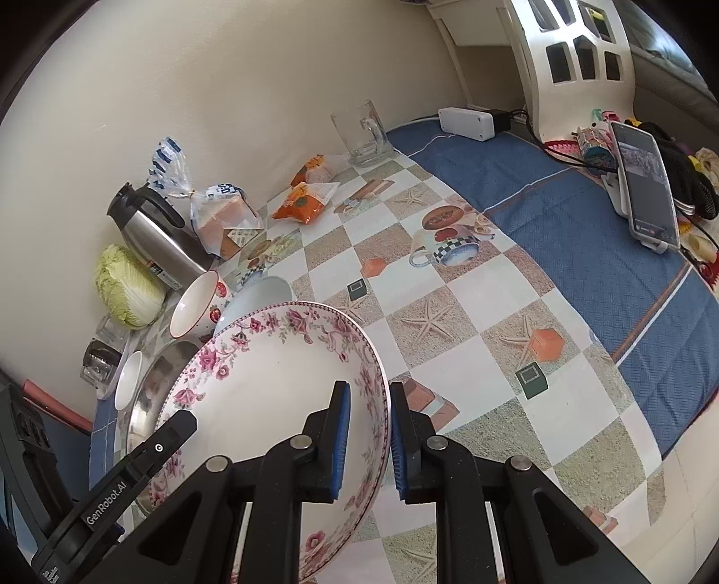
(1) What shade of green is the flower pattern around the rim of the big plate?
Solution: It's pink, not green
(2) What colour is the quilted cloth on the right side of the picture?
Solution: Blue
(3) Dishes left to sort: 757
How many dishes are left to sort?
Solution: 757 dishes
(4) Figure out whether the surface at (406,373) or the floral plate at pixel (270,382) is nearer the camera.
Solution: The floral plate at pixel (270,382)
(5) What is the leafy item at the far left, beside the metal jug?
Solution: A cabbage
